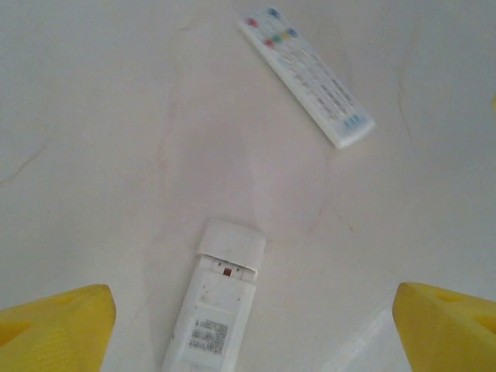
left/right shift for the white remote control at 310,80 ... Right 6 cm
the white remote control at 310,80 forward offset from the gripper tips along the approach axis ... 26 cm
